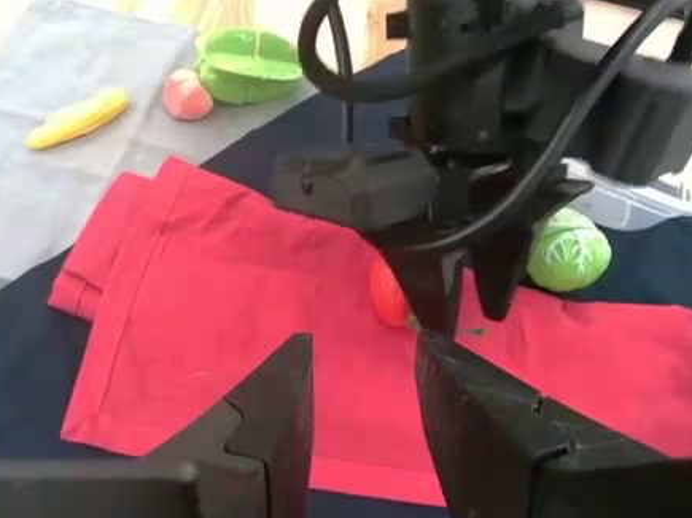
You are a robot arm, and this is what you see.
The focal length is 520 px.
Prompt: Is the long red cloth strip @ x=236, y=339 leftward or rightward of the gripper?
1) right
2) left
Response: 2)

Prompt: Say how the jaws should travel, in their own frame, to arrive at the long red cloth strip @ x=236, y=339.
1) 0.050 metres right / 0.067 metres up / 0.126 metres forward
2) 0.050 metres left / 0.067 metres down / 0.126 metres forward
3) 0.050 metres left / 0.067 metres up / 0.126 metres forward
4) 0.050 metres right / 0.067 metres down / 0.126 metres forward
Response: 2)

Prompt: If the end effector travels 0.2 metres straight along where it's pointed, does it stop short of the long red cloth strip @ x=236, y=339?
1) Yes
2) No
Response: 2)

